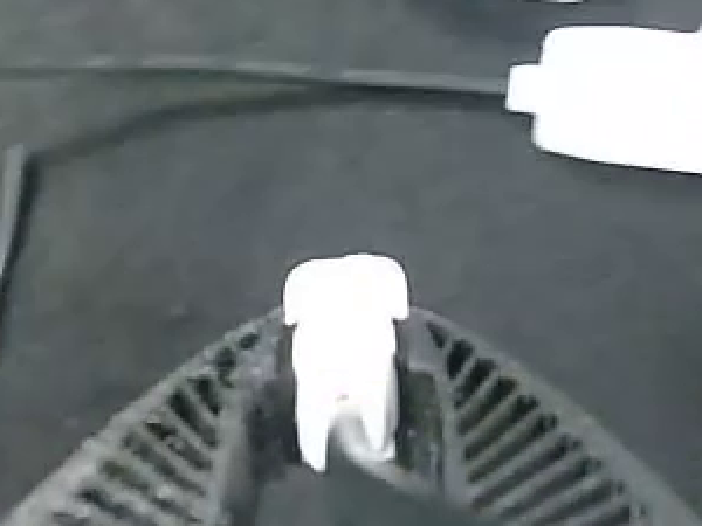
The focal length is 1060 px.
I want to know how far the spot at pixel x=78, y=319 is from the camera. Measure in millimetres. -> 246
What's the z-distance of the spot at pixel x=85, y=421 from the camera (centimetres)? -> 23.9
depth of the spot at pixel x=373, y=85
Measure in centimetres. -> 25.8
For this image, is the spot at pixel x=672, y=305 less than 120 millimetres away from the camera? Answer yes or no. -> no
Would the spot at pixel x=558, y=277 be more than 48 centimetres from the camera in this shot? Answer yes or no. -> no
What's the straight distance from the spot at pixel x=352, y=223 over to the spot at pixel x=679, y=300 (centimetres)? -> 7.7
